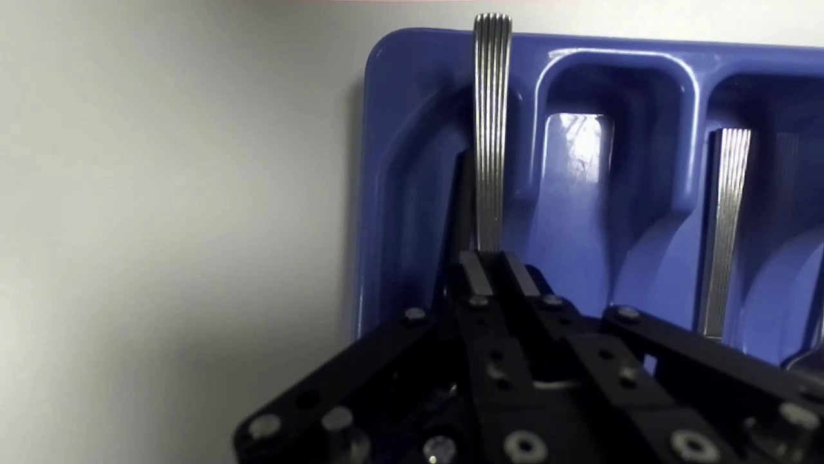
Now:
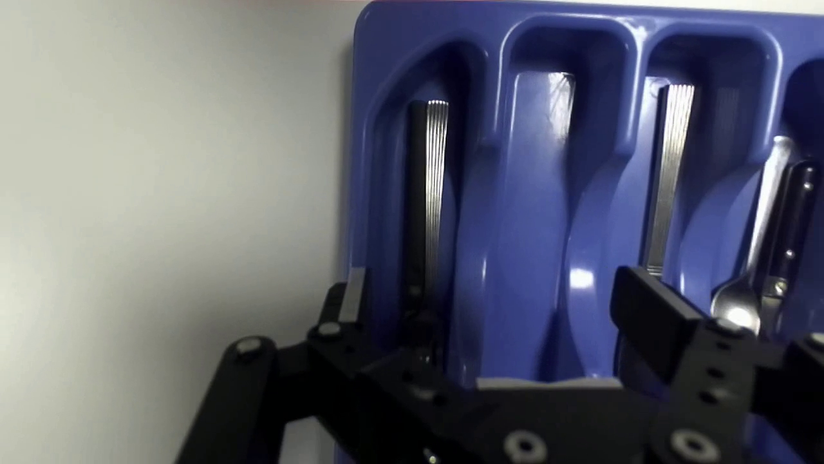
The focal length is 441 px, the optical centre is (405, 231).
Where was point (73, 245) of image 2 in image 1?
[34, 309]
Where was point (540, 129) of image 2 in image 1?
[573, 179]
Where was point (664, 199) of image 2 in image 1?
[722, 259]
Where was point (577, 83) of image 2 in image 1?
[616, 127]
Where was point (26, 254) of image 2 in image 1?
out of view
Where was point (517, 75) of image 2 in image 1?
[549, 117]
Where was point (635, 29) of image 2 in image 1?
[691, 68]
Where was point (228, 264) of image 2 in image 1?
[213, 331]
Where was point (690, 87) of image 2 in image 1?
[746, 132]
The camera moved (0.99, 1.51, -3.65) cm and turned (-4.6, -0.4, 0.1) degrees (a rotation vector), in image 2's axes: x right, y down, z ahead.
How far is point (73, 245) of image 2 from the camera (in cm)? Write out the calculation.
In image 1: (34, 309)
Lens distortion: small
Without the rotation = (34, 309) rotated by (4.6, 0.4, -0.1) degrees = (43, 273)
Shift in x = 43 - 73 = -30 px
Pixels from centre = 43 - 405 = -362 px
Depth = (focal length * move right - pixels from centre * move ahead) / shift = (441 * 0.99 - (-362) * (-3.65)) / (-30) = (436.59 - 1321.3) / (-30) = -884.71 / (-30) = 29.5 cm
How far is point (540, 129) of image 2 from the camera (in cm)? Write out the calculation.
In image 1: (573, 179)
Lens distortion: small
Without the rotation = (573, 179) rotated by (4.6, 0.4, -0.1) degrees = (579, 142)
Shift in x = 579 - 540 = 39 px
Pixels from centre = 579 - 405 = 174 px
Depth = (focal length * move right - pixels from centre * move ahead) / shift = (441 * 0.99 - 174 * (-3.65)) / 39 = (436.59 - (-635.1)) / 39 = 1071.69 / 39 = 27.5 cm
